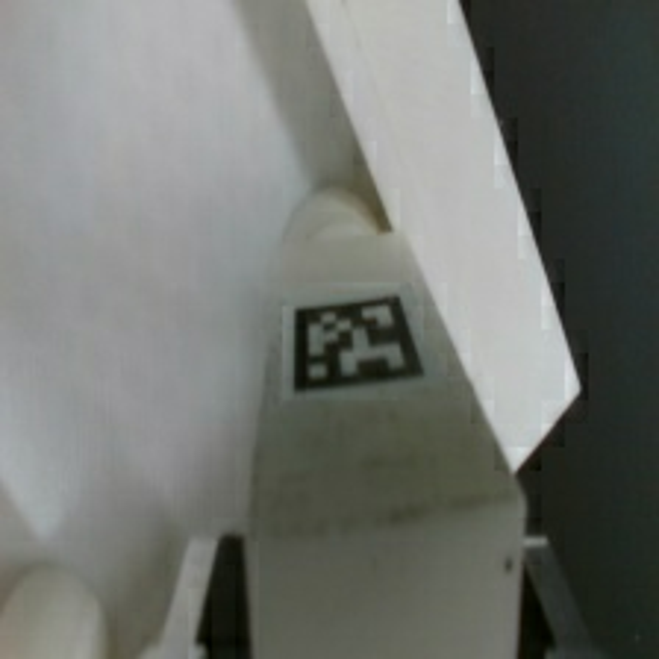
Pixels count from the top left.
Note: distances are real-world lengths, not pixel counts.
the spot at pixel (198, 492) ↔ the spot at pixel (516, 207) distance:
4.2 inches.
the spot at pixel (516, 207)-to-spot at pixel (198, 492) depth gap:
1.5 inches.
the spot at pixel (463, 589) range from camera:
2.4 inches.
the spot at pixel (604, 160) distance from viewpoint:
5.6 inches.
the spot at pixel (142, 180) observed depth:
5.2 inches.
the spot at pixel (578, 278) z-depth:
5.9 inches.
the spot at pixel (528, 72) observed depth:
5.3 inches.
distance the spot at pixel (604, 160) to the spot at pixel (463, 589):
4.5 inches.
